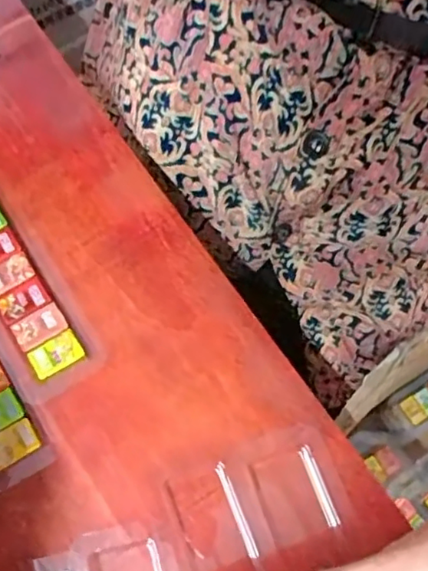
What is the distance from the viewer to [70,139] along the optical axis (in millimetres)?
333

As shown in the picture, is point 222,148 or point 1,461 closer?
point 1,461

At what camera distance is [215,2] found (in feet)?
1.160

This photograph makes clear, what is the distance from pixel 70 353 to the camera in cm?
27.1

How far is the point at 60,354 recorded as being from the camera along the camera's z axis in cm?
27.1

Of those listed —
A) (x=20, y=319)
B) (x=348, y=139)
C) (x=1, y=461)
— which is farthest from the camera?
(x=348, y=139)

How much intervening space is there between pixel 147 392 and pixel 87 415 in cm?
3.2

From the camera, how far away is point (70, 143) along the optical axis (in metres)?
0.331

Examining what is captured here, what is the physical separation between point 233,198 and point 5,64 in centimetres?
16.0

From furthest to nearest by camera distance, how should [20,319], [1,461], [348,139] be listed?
[348,139] → [20,319] → [1,461]

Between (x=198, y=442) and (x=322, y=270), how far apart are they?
0.601ft

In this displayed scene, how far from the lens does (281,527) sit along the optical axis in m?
0.248

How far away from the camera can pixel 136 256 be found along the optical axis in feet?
0.997

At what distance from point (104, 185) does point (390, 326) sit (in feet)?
0.744

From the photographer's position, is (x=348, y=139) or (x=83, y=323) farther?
(x=348, y=139)

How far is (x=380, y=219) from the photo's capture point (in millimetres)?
382

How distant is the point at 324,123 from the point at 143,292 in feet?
0.472

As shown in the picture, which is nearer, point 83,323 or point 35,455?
point 35,455

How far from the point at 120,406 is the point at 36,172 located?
14.3 cm

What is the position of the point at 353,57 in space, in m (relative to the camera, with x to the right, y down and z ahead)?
(0.070, -0.114, 0.322)

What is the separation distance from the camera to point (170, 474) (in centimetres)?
25.9

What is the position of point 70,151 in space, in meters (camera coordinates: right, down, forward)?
(-0.083, -0.073, 0.330)

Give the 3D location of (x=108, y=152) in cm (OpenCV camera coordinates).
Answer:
(-6.1, -7.2, 33.0)
